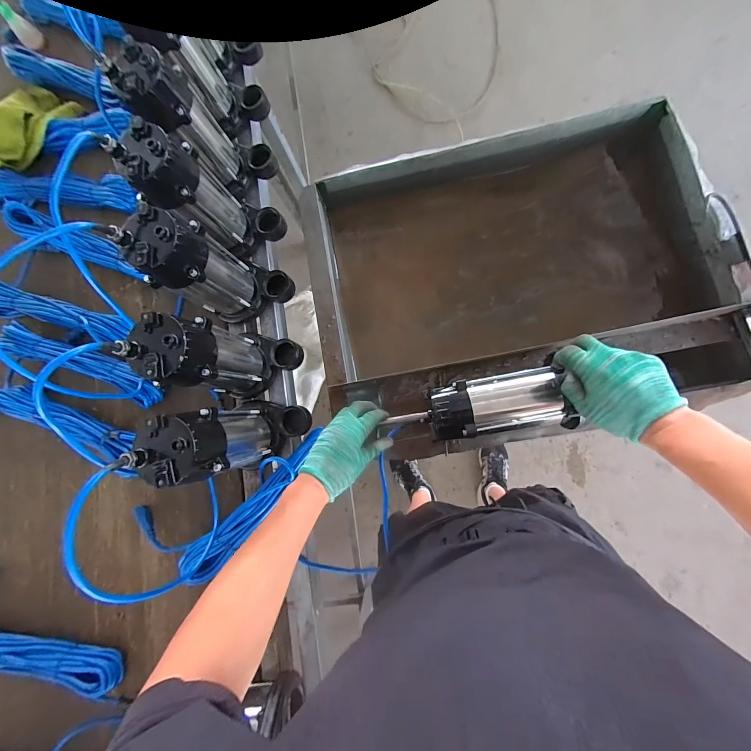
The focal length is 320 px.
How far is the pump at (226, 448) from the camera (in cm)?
49.8
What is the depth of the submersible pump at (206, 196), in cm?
54.1
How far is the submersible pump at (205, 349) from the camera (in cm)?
50.9
